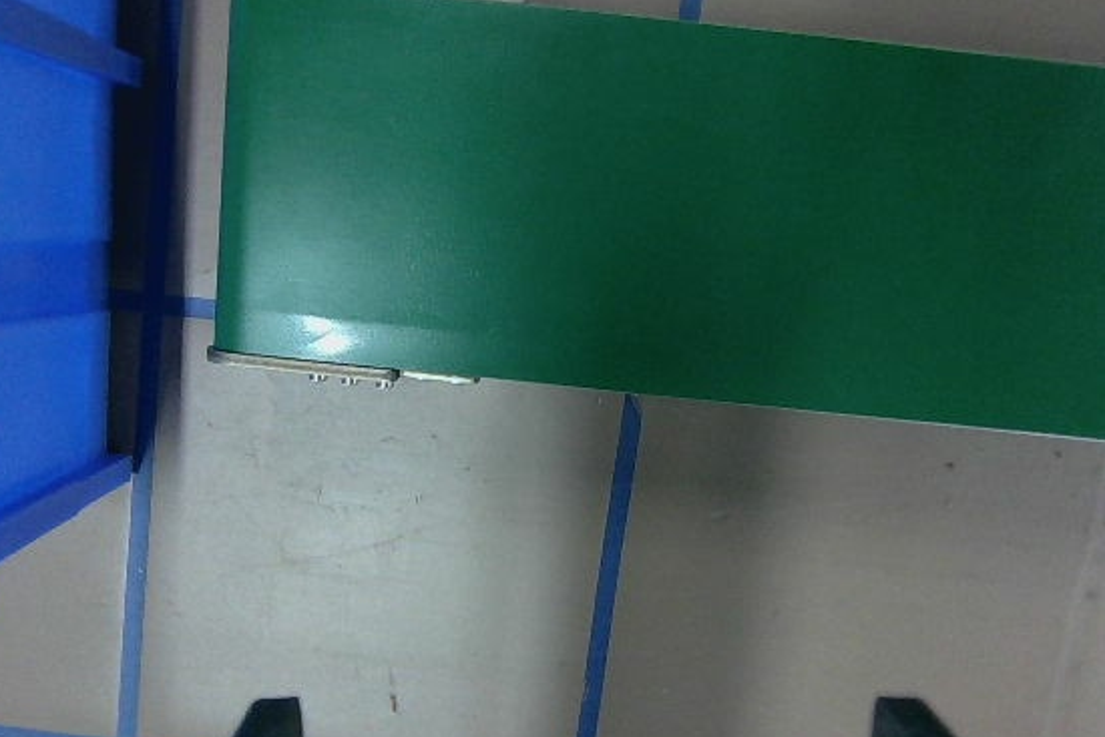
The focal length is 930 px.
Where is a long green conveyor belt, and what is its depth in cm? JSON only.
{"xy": [475, 187], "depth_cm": 38.0}
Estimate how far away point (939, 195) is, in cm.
37.9
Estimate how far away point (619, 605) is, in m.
0.476
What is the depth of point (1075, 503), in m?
0.466
